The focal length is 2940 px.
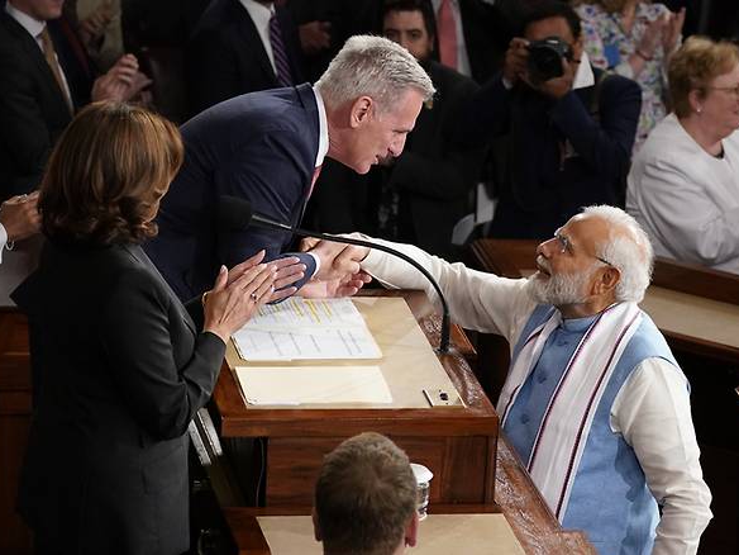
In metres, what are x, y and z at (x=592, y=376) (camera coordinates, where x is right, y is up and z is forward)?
(0.48, -0.22, 6.38)

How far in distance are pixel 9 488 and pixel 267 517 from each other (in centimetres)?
259

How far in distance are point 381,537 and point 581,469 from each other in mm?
2156

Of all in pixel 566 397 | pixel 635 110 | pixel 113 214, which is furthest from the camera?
pixel 635 110

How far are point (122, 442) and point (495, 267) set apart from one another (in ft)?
13.1

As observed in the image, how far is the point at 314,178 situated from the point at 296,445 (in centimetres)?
161

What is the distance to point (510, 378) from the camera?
265 inches

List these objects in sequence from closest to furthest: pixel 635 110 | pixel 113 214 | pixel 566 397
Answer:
pixel 113 214, pixel 566 397, pixel 635 110

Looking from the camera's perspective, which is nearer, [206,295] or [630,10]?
[206,295]

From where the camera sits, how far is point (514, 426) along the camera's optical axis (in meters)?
6.60

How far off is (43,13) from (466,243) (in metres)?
2.29

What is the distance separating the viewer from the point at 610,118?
10.4 m

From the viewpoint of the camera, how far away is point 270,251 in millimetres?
6310

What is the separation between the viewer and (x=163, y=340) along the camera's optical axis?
16.5 ft

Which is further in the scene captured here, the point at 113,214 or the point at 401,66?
the point at 401,66

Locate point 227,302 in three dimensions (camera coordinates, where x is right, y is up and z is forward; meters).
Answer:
(-0.27, -0.05, 5.49)

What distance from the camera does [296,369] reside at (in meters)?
5.61

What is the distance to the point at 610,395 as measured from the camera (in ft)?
20.7

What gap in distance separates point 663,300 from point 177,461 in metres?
3.90

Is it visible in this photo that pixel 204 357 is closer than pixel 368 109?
Yes

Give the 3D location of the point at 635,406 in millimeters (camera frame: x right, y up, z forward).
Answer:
(564, -272, 6228)

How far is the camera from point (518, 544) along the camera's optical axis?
5.21 meters

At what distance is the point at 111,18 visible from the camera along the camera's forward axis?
36.6 feet
